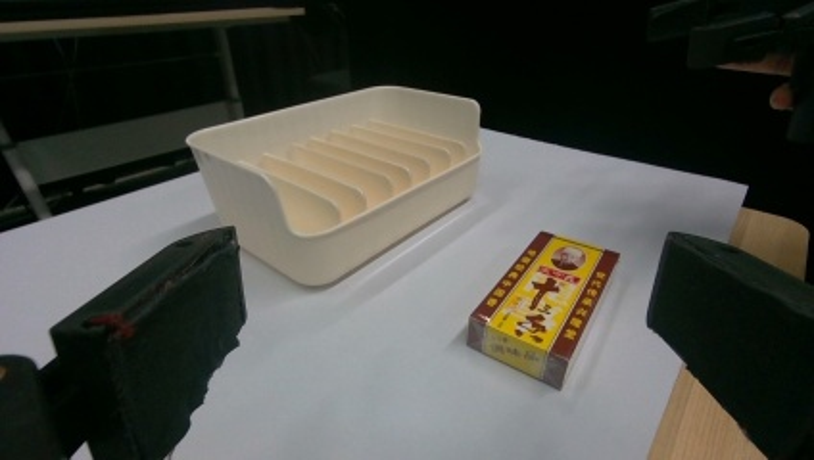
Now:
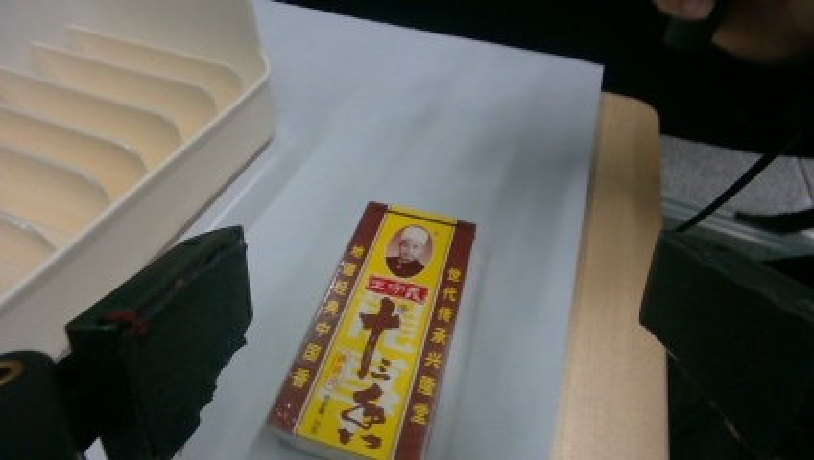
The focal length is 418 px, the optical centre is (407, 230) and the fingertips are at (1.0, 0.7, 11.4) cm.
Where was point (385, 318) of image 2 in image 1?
[549, 287]
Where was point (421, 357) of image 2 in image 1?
[573, 309]
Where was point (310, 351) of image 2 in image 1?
[498, 291]
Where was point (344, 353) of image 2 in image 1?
[520, 297]
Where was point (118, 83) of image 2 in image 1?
[396, 145]
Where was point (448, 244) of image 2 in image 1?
[597, 260]
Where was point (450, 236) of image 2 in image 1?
[599, 256]
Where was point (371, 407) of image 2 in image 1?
[537, 324]
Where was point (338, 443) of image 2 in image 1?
[515, 335]
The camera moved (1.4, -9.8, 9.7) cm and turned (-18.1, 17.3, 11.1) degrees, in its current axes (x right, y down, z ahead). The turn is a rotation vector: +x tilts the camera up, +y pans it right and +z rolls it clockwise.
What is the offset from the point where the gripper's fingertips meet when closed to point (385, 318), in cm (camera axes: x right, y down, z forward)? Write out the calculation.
In image 1: (549, 287)
Lens distortion: small
With the camera's turn undone = (549, 287) rotated by (18.1, -17.3, -11.1) degrees = (414, 139)
Parallax in y = 139 − 318 = -179 px
Pixels from centre = 139 − 230 = -91 px
Depth = (focal length × move down − pixels from centre × move ahead) ÷ parallax = (418 × (-9.8) − (-91) × 9.7) ÷ (-179) = (-4096.4 − (-882.7)) ÷ (-179) = -3213.7 ÷ (-179) = 18.0 cm
Right of the camera = (x − centre x) × depth ÷ focal length = (385 − 407) × 18.0 ÷ 418 = -0.9 cm
Down from the camera = (y − centre y) × depth ÷ focal length = (318 − 230) × 18.0 ÷ 418 = 3.8 cm
From the fingertips = (right, down, depth) − fingertips = (-0.9, 3.8, 18.0) − (1.0, 0.7, 11.4) = (-1.9, 3.1, 6.6) cm
Between the fingers? no
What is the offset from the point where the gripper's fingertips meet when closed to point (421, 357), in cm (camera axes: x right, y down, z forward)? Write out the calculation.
In image 1: (573, 309)
Lens distortion: small
With the camera's turn undone = (573, 309) rotated by (18.1, -17.3, -11.1) degrees = (437, 155)
Parallax in y = 155 − 357 = -202 px
Pixels from centre = 155 − 230 = -75 px
Depth = (focal length × move down − pixels from centre × move ahead) ÷ parallax = (418 × (-9.8) − (-75) × 9.7) ÷ (-202) = (-4096.4 − (-727.5)) ÷ (-202) = -3368.9 ÷ (-202) = 16.7 cm
Right of the camera = (x − centre x) × depth ÷ focal length = (421 − 407) × 16.7 ÷ 418 = 0.6 cm
Down from the camera = (y − centre y) × depth ÷ focal length = (357 − 230) × 16.7 ÷ 418 = 5.1 cm
From the fingertips = (right, down, depth) − fingertips = (0.6, 5.1, 16.7) − (1.0, 0.7, 11.4) = (-0.4, 4.4, 5.3) cm
Between the fingers? no
